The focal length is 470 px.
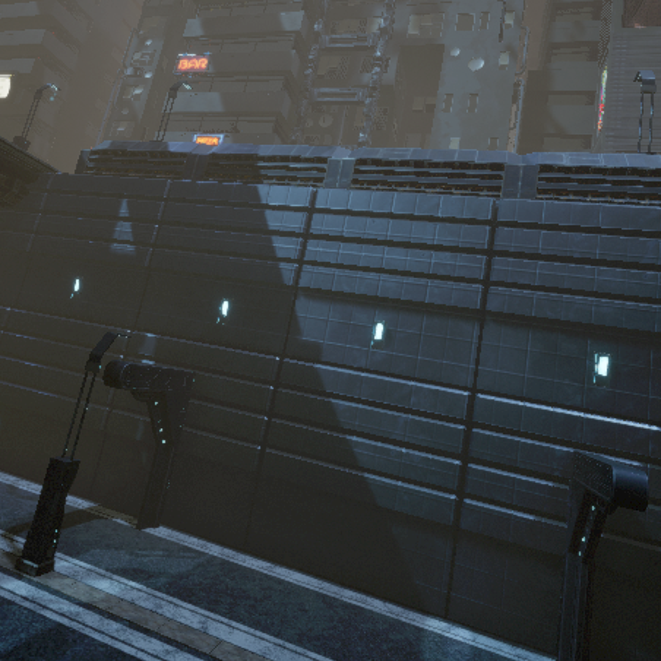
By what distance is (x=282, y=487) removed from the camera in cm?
1488

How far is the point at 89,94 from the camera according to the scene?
4373 centimetres

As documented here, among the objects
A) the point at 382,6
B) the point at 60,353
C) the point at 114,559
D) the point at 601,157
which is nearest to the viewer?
the point at 114,559

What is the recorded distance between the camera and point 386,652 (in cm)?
1102

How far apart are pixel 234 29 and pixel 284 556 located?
31.8 metres

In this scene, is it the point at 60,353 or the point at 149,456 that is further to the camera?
the point at 60,353

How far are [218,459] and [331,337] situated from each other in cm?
531

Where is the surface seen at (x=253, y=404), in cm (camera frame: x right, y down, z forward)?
(-248, 230, 1531)

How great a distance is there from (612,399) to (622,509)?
2.67 meters

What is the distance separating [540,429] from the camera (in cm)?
1302

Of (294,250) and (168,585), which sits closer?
(168,585)

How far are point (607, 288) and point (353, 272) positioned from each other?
726 centimetres

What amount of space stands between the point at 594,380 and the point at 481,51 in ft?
80.5

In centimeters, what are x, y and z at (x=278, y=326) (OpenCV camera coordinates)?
(-175, -19, 1572)

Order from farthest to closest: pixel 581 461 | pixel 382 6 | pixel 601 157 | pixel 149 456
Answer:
pixel 382 6 > pixel 149 456 > pixel 601 157 > pixel 581 461

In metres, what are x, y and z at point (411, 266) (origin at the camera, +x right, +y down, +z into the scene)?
(2.54, -2.05, 14.59)

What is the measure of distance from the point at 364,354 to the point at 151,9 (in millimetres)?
36195

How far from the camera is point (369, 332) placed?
1487 cm

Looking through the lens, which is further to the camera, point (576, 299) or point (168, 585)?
point (576, 299)

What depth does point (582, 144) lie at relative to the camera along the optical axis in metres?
27.8

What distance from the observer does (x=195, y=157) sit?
18007 mm

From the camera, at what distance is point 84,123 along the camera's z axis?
144ft

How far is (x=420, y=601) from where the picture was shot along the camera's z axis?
13429 millimetres
